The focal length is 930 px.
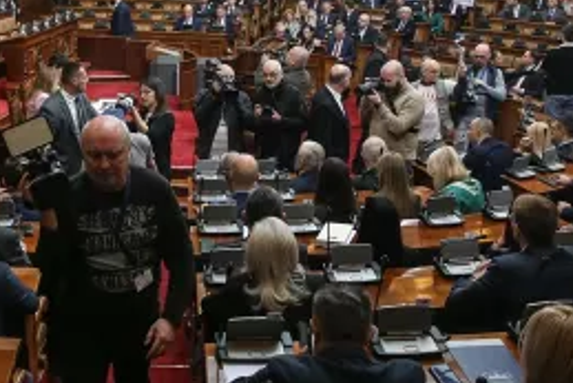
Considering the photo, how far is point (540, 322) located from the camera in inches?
105

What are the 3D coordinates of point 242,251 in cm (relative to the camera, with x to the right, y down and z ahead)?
(-21, 27, 425)

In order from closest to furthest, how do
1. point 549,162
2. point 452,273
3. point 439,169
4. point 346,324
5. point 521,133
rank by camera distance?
point 346,324 → point 452,273 → point 439,169 → point 549,162 → point 521,133

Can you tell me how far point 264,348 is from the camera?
3.25 m

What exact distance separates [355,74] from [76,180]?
10.3m

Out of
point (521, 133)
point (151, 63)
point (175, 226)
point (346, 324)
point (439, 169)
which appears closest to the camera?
point (346, 324)

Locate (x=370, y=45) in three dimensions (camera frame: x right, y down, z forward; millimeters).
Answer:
(1148, -2034, 13081)

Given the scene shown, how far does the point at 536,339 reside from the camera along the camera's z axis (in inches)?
106

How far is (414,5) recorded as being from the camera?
631 inches

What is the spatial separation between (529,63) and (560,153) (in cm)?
478

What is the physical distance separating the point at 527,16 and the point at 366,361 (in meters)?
13.8

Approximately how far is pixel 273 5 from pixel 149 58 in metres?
5.43

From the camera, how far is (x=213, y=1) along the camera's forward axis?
1536 centimetres

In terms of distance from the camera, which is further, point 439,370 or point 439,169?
point 439,169

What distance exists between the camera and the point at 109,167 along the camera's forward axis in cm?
298

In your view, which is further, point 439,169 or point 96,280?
point 439,169

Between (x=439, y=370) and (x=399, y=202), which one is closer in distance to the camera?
(x=439, y=370)

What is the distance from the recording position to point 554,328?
8.71 feet

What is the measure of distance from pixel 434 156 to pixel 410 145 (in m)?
1.49

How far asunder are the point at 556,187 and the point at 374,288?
2767 mm

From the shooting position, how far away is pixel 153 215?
3142 millimetres

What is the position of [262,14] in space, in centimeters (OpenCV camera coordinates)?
(-44, -317, 1660)

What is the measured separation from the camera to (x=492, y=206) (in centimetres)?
561
